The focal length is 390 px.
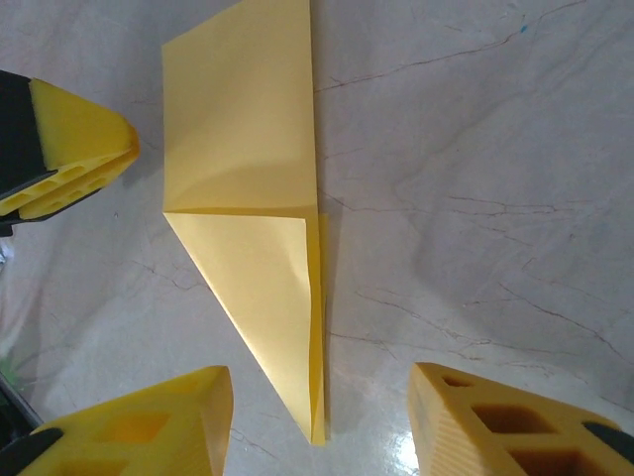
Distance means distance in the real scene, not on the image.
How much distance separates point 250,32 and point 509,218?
0.14 meters

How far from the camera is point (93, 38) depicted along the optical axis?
0.28 meters

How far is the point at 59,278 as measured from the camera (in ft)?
0.96

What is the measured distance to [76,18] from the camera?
290mm

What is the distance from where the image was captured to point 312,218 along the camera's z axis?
6.33 inches

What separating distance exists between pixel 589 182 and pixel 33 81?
0.19 meters

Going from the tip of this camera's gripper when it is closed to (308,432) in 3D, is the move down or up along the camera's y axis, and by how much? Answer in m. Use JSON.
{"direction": "down", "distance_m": 0.043}

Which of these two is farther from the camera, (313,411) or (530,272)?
(313,411)

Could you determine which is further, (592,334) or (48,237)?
(48,237)

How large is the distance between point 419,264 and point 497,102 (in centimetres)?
5.8

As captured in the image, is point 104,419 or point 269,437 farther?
point 269,437

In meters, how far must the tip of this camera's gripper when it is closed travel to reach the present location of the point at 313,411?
0.07

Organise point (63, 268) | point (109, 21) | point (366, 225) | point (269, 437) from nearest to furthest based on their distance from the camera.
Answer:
point (366, 225), point (269, 437), point (109, 21), point (63, 268)

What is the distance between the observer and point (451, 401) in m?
0.07

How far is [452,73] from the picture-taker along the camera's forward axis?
0.428 ft

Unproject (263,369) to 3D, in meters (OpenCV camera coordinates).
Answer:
(-0.022, 0.057, 0.170)

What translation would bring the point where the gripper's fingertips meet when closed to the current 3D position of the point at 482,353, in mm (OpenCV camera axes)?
(53, 1, 30)

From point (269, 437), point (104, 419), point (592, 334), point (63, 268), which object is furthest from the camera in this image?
point (63, 268)

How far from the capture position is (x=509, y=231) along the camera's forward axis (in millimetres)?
119

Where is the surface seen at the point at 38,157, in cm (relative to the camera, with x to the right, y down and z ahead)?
(-10.3, -3.1, 14.4)

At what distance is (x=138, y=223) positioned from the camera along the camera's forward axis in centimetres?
23.5

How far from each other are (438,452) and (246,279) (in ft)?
0.39

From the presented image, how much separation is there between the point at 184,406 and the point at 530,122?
120mm

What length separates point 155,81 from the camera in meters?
0.23

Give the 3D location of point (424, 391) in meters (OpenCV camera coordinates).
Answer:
(0.023, 0.031, 0.080)

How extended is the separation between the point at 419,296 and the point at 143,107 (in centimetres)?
20.0

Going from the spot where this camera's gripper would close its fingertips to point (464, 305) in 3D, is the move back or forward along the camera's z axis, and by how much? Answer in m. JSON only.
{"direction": "forward", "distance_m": 0.033}
